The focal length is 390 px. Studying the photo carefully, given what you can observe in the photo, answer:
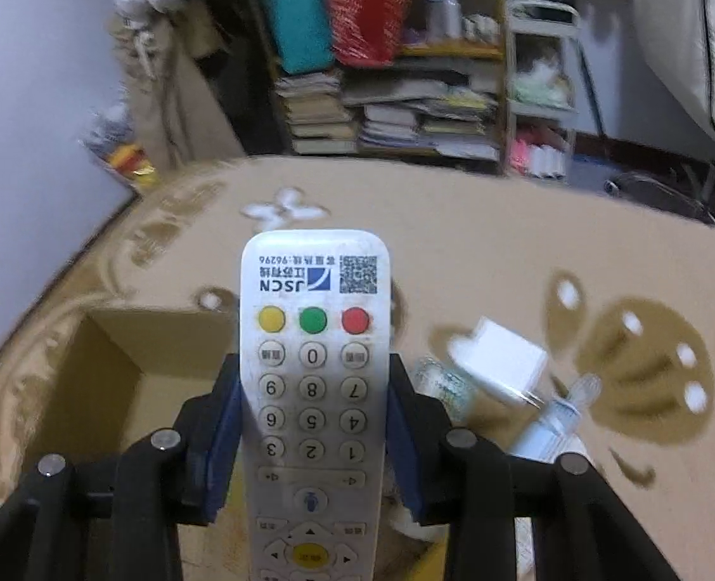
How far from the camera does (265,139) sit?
4.111 feet

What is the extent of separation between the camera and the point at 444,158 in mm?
1161

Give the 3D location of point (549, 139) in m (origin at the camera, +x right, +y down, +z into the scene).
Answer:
(0.616, -0.456, 1.060)

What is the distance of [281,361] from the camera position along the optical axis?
0.10 m

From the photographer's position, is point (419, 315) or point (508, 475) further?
point (419, 315)

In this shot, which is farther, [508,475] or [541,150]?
[541,150]

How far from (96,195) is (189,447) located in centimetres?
140.0

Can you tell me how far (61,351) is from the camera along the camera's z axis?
0.39 metres

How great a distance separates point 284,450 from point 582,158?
4.797 feet

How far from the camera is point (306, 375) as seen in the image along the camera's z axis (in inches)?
4.12

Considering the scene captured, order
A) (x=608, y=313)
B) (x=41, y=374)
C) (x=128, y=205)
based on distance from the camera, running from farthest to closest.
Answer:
(x=128, y=205) → (x=41, y=374) → (x=608, y=313)

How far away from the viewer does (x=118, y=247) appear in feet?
1.68

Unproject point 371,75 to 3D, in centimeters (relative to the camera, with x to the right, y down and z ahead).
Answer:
(5.5, -63.6, 104.6)

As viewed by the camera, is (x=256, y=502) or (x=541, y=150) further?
(x=541, y=150)

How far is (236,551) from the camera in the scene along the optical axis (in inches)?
9.31

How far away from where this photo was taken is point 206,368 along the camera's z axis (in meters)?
0.31

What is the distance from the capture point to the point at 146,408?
0.32m

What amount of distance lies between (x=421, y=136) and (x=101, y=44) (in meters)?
1.14

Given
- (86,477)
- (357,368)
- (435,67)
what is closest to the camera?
(86,477)

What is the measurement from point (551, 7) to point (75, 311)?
114.3 cm

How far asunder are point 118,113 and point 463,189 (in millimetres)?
1143

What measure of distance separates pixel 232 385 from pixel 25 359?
0.50 metres

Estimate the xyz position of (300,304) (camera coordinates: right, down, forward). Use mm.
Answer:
(-15, 4, 104)
